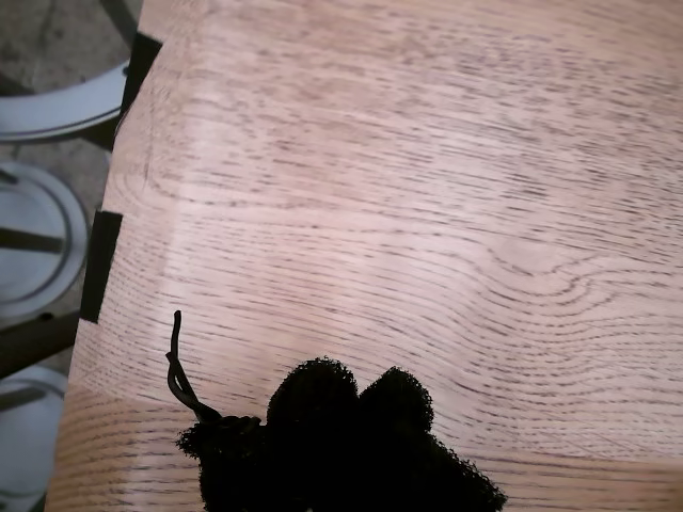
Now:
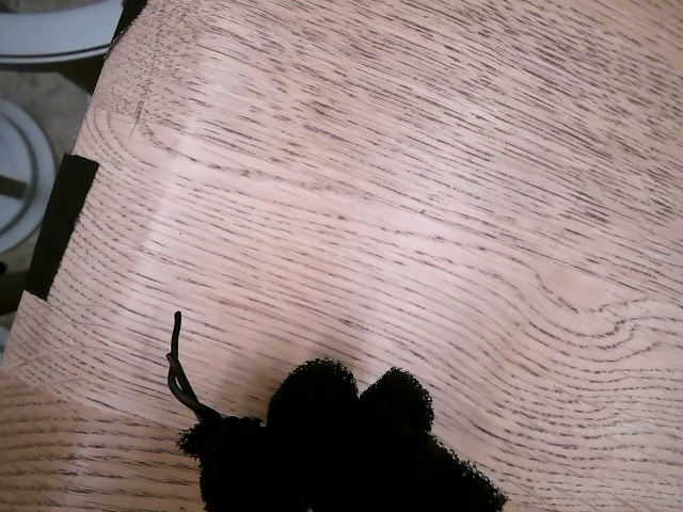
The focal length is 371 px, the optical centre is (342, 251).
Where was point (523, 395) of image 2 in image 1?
[495, 353]
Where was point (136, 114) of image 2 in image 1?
[144, 173]
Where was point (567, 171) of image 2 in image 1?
[500, 159]
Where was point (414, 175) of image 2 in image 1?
[369, 184]
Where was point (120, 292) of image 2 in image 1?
[151, 310]
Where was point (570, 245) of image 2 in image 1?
[515, 220]
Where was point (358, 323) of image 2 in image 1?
[341, 310]
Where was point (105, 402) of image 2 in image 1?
[151, 396]
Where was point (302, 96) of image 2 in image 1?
[268, 138]
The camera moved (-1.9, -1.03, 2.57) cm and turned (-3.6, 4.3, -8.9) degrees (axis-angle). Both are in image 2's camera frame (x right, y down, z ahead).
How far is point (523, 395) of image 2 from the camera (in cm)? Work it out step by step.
Match in image 1: (495, 353)
Lens distortion: small
With the camera's turn undone = (495, 353) rotated by (3.6, -4.3, 8.9) degrees = (446, 345)
Shift in x = 446 - 523 = -77 px
Pixels from centre = 446 - 342 = 104 px
Depth = (focal length · move right - pixels from centre · move ahead) / shift = (371 · (-1.9) - 104 · 2.57) / (-77) = (-704.9 - 267.28) / (-77) = -972.18 / (-77) = 12.6 cm
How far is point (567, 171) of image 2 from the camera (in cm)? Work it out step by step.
Match in image 1: (500, 159)
Lens distortion: small
With the camera's turn undone = (500, 159) rotated by (3.6, -4.3, 8.9) degrees = (484, 160)
Shift in x = 484 - 567 = -83 px
Pixels from centre = 484 - 342 = 142 px
Depth = (focal length · move right - pixels from centre · move ahead) / shift = (371 · (-1.9) - 142 · 2.57) / (-83) = (-704.9 - 364.94) / (-83) = -1069.84 / (-83) = 12.9 cm
